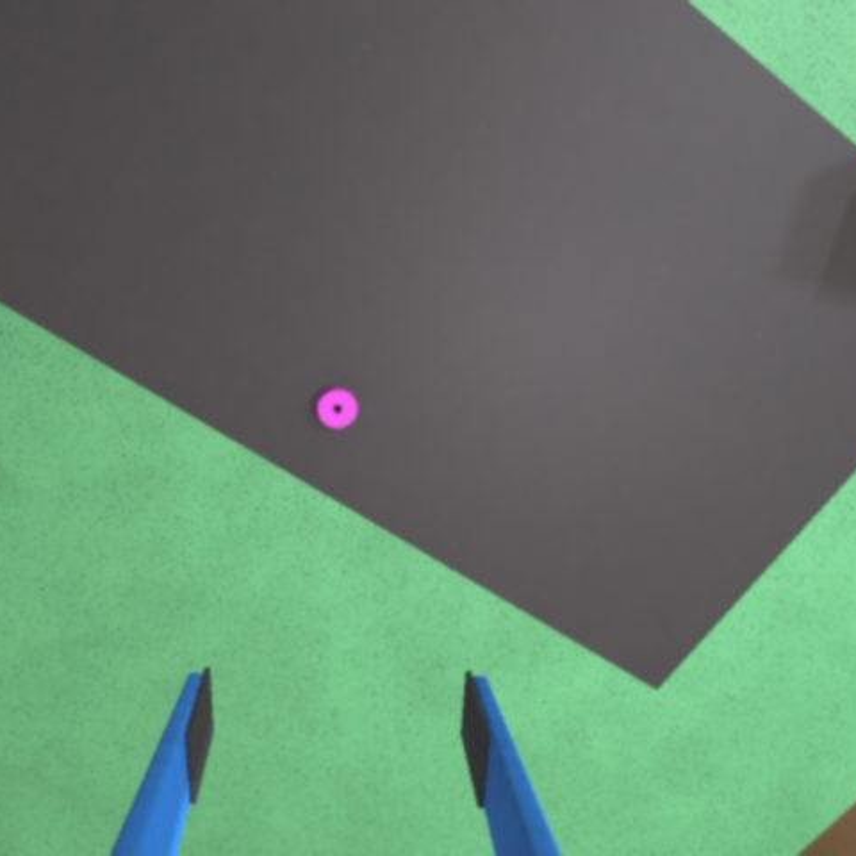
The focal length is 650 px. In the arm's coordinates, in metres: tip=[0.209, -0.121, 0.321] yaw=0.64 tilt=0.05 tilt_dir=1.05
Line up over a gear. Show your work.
Gear: at (341, 414)
Going straight down, the gripper lands at: (318, 374)
Error right in the picture ≈ 0.012 m
Error up in the picture ≈ -0.022 m
Picture right, in the arm's axes = (cos(yaw), sin(yaw)) = (cos(0.64), sin(0.64)) = (0.802, 0.597)
Picture up, in the arm's axes = (-sin(yaw), cos(yaw)) = (-0.597, 0.802)
Move = error right × picture right + error up × picture up = 0.012 × (0.802, 0.597) + (-0.022) × (-0.597, 0.802) = (0.023, -0.010) m
New position = tip + move = (0.209, -0.121) + (0.023, -0.010) = (0.232, -0.131) m
Distance to move = √(0.023² + (-0.010)²) = 0.025 m
Lined up before the move (within 0.02 m)? 0.025 ≥ 0.02, so no
